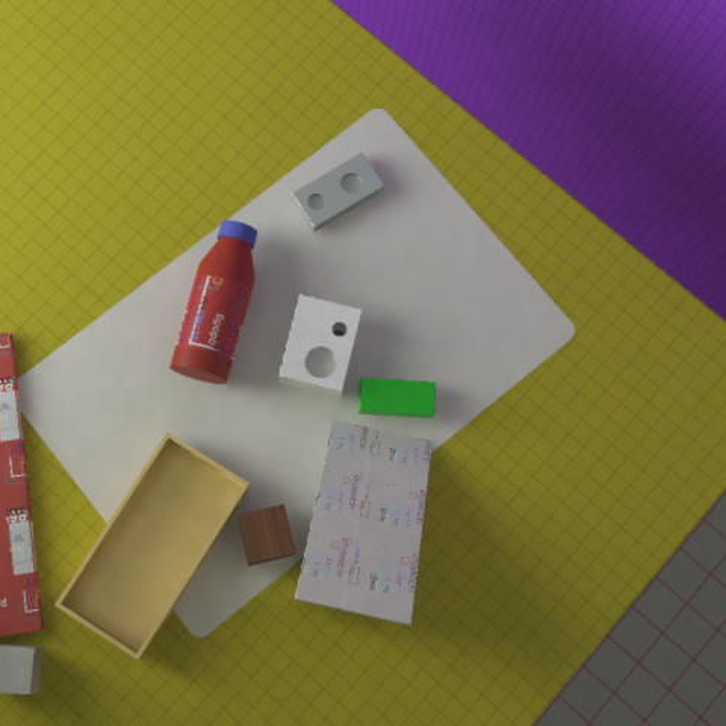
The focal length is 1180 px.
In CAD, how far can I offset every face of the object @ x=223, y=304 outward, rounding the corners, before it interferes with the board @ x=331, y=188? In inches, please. Around 1.7 in.
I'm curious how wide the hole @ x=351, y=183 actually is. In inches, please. Around 0.7 in.
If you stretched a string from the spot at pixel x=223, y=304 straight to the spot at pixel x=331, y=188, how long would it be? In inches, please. Around 5.5 in.
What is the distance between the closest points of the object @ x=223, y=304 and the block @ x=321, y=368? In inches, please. Around 1.5 in.
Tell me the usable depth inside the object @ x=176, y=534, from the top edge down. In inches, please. Around 1.1 in.
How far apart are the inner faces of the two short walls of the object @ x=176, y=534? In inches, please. Around 5.7 in.
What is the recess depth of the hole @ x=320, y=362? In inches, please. Around 0.5 in.
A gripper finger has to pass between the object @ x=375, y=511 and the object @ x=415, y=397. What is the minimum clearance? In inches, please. Around 0.3 in.
